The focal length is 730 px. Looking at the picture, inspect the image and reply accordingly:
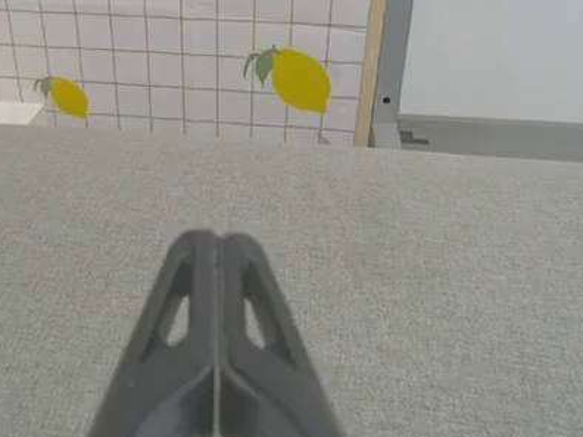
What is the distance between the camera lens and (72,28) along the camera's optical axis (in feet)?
3.163

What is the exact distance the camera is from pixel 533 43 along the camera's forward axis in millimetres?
1144

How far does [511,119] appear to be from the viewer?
1219 mm

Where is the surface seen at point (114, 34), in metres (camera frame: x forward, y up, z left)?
(0.967, 0.254, 0.243)

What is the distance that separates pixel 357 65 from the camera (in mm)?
978

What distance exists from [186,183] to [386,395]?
195mm

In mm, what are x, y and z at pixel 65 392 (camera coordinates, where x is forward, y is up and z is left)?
(291, -72, 92)

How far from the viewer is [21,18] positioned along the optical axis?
95.9cm

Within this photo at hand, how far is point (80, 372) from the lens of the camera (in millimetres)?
300

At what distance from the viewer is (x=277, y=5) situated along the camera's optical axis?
936 millimetres

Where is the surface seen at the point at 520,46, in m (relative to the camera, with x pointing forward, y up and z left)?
(1.148, 0.264, -0.346)

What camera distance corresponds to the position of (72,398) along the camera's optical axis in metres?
0.289

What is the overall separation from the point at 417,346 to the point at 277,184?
15.4cm

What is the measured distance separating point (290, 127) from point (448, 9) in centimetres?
32.3

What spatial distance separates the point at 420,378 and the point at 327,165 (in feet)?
0.631

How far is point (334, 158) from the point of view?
488 mm
